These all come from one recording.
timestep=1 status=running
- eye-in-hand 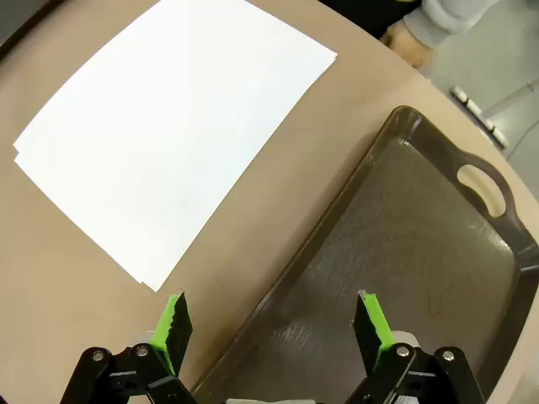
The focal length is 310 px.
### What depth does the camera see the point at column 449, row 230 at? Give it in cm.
about 27.9 cm

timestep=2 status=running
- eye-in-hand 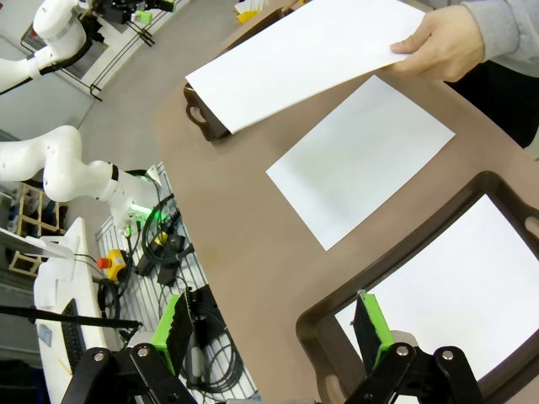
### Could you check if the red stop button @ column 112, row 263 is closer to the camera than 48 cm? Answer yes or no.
no

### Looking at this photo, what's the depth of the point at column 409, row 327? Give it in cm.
about 37.9 cm

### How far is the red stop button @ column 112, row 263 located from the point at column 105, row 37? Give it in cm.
about 355.4 cm

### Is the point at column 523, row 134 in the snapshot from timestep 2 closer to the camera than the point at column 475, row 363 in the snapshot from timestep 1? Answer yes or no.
no

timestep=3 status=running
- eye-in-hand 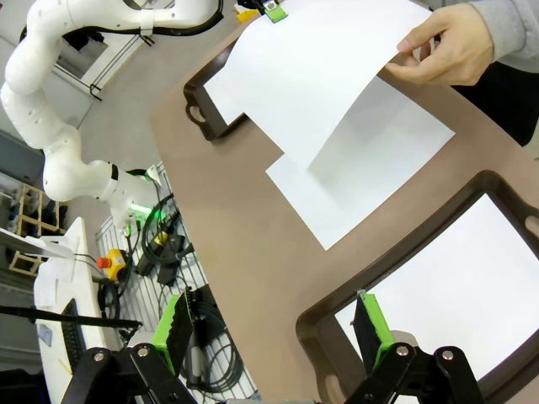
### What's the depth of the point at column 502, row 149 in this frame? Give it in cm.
about 38.0 cm

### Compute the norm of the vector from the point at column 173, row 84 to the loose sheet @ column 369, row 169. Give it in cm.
about 253.3 cm

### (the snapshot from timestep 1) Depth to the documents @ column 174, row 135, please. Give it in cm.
about 25.9 cm

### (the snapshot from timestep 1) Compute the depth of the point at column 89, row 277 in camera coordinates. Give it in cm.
about 22.7 cm

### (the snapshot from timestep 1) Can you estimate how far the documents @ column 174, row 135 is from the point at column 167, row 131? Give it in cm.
about 0.8 cm

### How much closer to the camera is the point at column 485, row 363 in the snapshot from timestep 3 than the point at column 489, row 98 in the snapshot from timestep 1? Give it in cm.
123.7 cm

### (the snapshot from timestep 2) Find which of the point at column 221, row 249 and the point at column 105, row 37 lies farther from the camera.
the point at column 105, row 37

